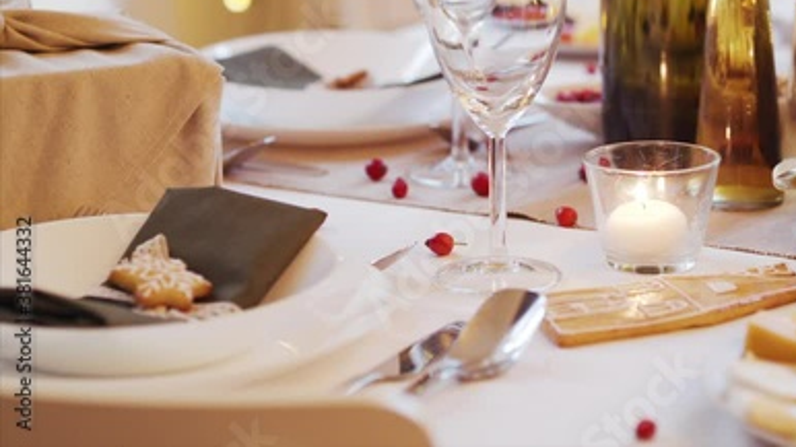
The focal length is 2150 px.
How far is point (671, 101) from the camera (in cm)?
142.3
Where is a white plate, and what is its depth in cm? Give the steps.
Location: (333, 104)
Edge pixels: (223, 97), (444, 83)
Span in pixels = √((444 - 223)² + (97 - 83)²) = 221 px
Physical span ≈ 15.5 cm
Depth = focal length × physical span / span in pixels = 2150 × 15.5 / 221 = 150.8 cm
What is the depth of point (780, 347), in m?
0.981
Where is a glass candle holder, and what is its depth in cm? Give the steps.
Location: (652, 202)
Edge pixels: (650, 143), (654, 272)
Span in pixels = √((654 - 650)² + (272 - 143)²) = 129 px
Physical span ≈ 7.2 cm
Depth = focal length × physical span / span in pixels = 2150 × 7.2 / 129 = 120.0 cm
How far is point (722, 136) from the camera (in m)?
1.329
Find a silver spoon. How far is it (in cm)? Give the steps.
Location: (487, 340)
Edge pixels: (413, 394), (543, 295)
Span in pixels = √((543 - 413)² + (394 - 295)²) = 163 px
Physical span ≈ 7.9 cm
Depth = focal length × physical span / span in pixels = 2150 × 7.9 / 163 = 104.2 cm
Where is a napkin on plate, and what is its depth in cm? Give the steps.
Location: (231, 237)
Edge pixels: (143, 223), (300, 250)
Span in pixels = √((300 - 143)² + (250 - 223)²) = 159 px
Physical span ≈ 8.1 cm
Depth = focal length × physical span / span in pixels = 2150 × 8.1 / 159 = 109.5 cm
